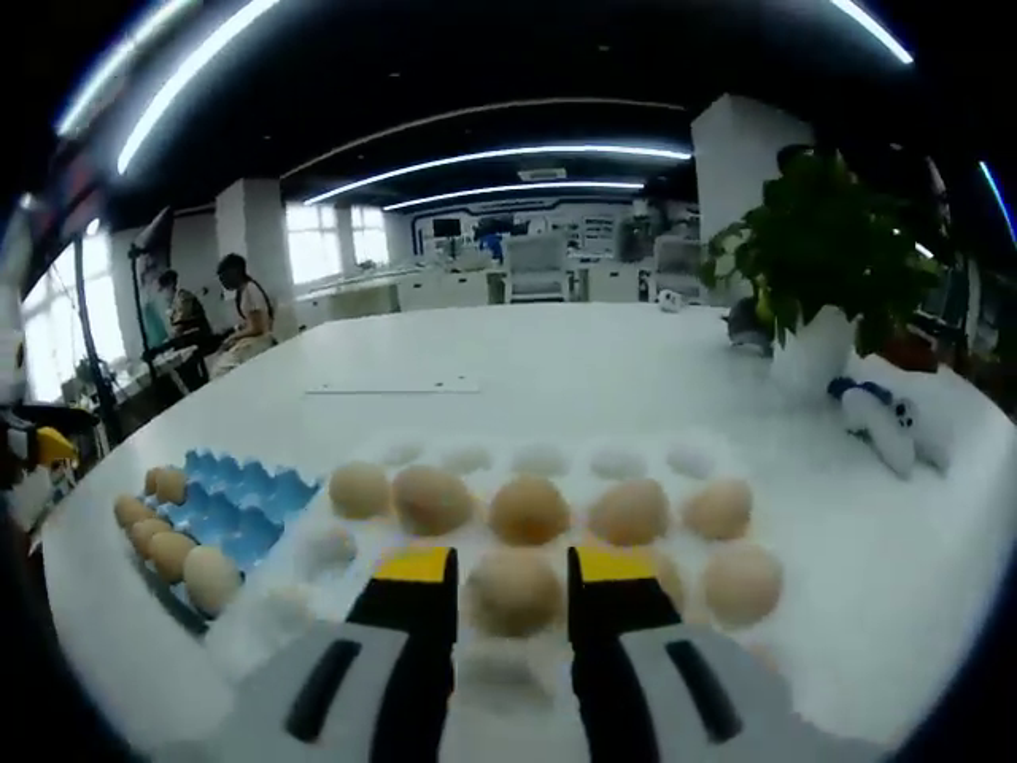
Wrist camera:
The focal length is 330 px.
- Report the point-to-point distance between the blue egg tray near (239, 507) and the brown egg near (528, 507). In inches, please. No need to be exact.
- 8 in.
